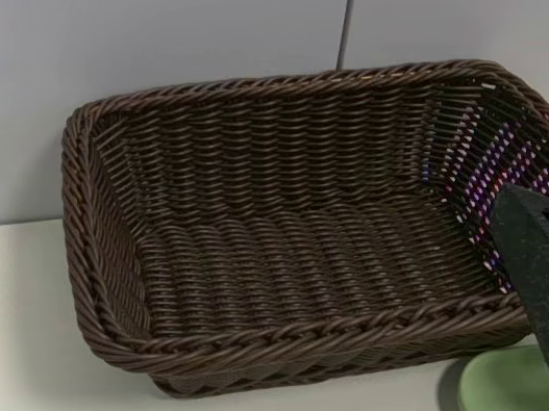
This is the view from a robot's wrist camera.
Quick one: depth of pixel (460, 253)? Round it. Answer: The depth is 47 cm.
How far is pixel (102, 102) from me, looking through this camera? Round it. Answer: 41 cm or so.
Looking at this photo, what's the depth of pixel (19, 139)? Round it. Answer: Somewhere near 43 cm.
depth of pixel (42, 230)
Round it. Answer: Its depth is about 47 cm.
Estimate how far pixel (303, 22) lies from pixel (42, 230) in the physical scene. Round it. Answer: Somewhere around 23 cm.
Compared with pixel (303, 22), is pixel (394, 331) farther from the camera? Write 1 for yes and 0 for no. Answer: 0
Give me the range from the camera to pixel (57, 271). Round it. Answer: Close to 45 cm.
